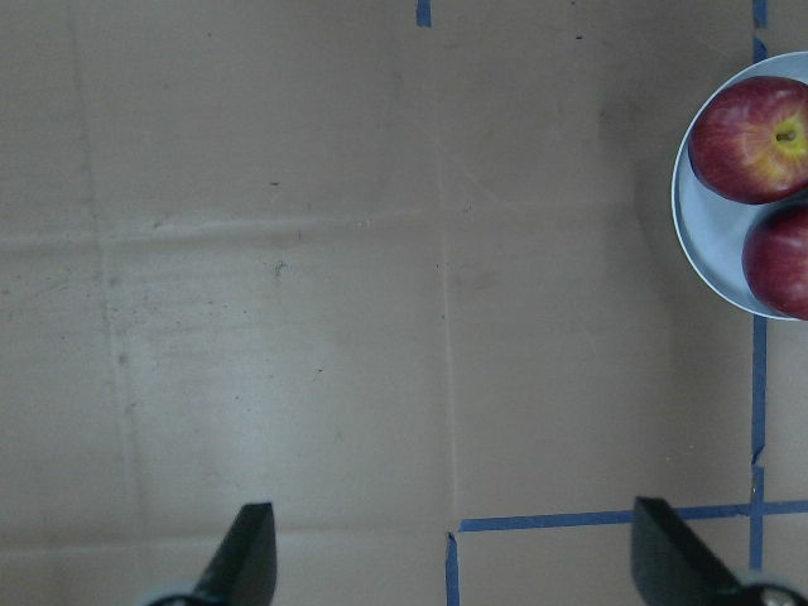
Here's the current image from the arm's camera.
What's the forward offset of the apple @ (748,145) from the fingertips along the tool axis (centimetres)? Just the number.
20.7
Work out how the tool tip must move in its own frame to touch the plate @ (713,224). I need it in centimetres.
right: 20.6, then up: 8.5, then forward: 26.8
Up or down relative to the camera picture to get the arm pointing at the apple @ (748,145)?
up
